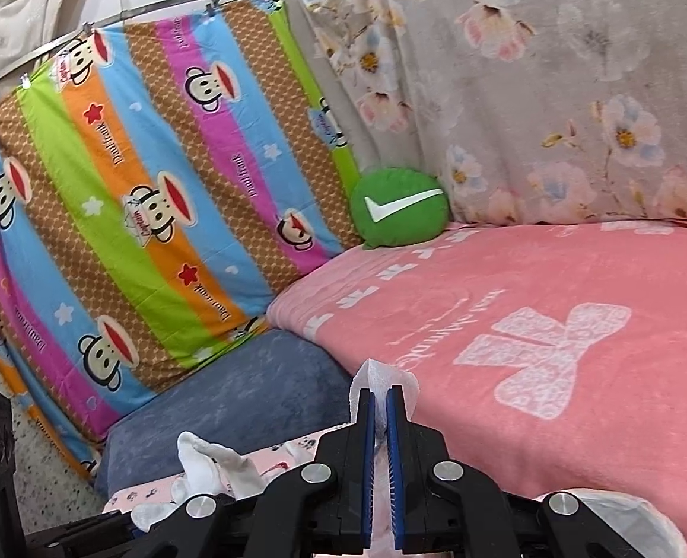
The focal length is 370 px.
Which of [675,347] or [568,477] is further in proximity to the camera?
[675,347]

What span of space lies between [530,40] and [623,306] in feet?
2.13

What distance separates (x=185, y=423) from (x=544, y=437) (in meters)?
0.81

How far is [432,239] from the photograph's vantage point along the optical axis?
1.26 m

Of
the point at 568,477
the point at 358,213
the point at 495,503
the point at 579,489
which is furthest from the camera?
the point at 358,213

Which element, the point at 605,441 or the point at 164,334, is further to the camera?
the point at 164,334

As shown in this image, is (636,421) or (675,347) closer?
(636,421)

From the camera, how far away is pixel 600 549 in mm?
43

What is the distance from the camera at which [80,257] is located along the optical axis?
85.7 cm

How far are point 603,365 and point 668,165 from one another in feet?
1.77

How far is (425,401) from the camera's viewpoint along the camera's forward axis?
0.53m

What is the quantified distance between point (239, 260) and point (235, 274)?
4.9 cm

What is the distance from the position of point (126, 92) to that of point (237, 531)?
1.20 meters

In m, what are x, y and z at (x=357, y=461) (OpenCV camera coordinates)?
(0.003, 0.044, 0.082)

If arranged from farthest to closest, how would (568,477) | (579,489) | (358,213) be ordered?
(358,213) → (568,477) → (579,489)

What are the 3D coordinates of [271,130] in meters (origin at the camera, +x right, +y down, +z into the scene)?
(-0.249, -0.499, 1.155)

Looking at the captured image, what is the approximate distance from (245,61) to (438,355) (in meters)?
1.14

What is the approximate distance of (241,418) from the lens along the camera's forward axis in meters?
0.80

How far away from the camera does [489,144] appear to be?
956mm

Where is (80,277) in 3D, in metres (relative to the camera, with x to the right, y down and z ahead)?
(-0.766, -0.026, 0.869)

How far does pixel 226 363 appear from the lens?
43.39 inches

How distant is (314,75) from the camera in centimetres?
120.5

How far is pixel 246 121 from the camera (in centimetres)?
110.5
